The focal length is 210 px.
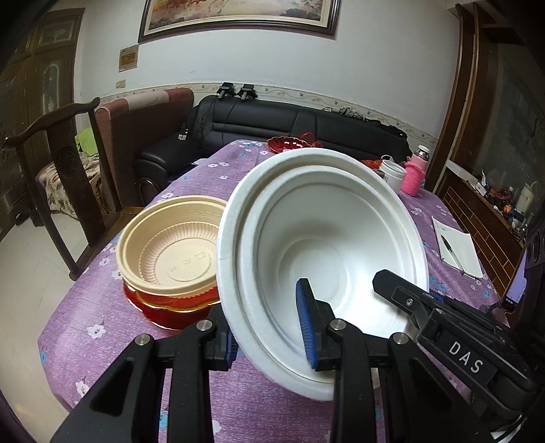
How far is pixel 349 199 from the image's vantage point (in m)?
0.14

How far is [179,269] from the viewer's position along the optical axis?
0.22 metres

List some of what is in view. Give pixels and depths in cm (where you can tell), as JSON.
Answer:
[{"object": "wooden chair", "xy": [73, 176]}, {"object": "red gold-rimmed dish", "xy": [170, 307], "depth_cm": 15.8}, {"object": "beige ribbed plastic bowl", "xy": [170, 249], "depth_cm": 24.1}]

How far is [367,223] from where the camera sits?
15.0 cm

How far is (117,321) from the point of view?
18.4 cm

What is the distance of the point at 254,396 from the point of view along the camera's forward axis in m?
0.16

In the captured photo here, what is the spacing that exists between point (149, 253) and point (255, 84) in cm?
176.8

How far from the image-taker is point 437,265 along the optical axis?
0.35 metres

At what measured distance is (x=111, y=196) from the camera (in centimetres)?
70.0

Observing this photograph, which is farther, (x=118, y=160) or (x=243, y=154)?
(x=118, y=160)

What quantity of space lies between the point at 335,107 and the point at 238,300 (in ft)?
6.03

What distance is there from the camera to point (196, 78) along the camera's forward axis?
1.45 metres

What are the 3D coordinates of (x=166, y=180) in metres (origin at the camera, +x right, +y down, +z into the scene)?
(-0.670, -0.311, 1.189)

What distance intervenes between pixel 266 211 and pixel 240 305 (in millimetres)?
48

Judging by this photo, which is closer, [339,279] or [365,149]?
[339,279]

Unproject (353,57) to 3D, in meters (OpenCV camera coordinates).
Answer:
(0.667, -1.410, 1.186)

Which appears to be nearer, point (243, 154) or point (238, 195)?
point (238, 195)

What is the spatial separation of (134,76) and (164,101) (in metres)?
1.00
